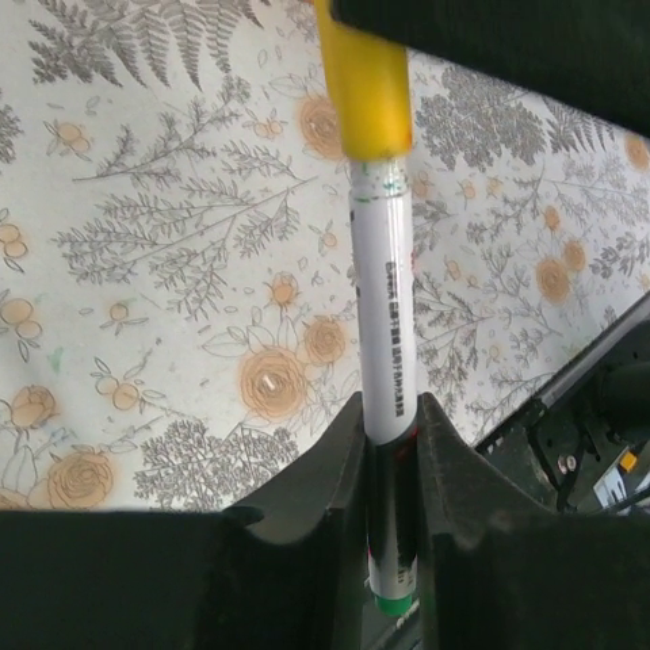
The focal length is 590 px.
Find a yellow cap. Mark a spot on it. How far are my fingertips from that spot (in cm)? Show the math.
Where the fingertips would meet: pixel (393, 407), depth ≈ 14.9 cm
Yellow cap: pixel (363, 60), depth ≈ 7.9 cm
Ahead = object depth - fingertip depth = 7.9 - 14.9 = -7.0 cm
Right of the fingertips ≈ -0.3 cm
Down from the fingertips ≈ -5.6 cm
Distance = √(ahead² + right² + down²) = √((-7.0)² + (-0.3)² + (-5.6)²) = 9.0 cm
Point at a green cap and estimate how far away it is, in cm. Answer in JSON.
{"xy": [398, 605], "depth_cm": 11.9}
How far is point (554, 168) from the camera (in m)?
0.512
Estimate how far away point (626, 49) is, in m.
0.069
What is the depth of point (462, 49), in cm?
7.0
